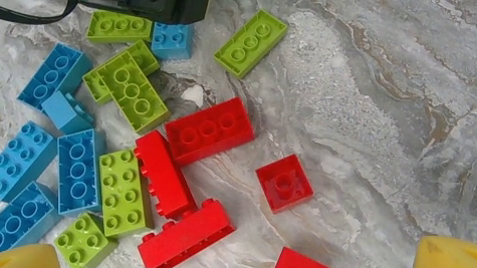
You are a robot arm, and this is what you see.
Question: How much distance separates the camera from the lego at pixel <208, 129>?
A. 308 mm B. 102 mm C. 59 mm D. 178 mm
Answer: A

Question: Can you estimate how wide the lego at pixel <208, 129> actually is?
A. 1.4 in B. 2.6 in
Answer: A

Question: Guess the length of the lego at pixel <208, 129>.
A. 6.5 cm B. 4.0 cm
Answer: A

